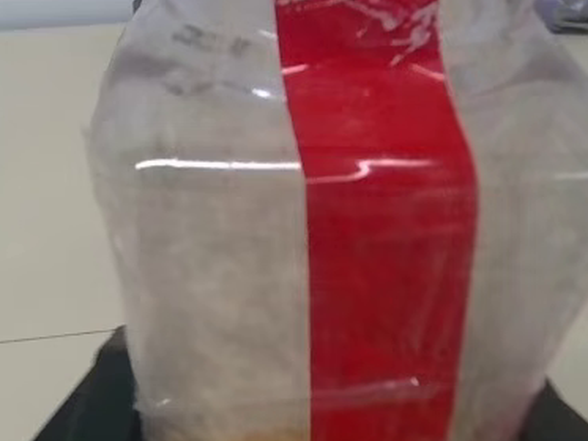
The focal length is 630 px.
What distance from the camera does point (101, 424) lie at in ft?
0.20

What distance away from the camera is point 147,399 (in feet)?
0.21

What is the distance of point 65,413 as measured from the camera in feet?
0.21

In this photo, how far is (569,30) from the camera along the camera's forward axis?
49.0cm

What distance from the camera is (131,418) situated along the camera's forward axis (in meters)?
0.06

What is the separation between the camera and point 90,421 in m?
0.06
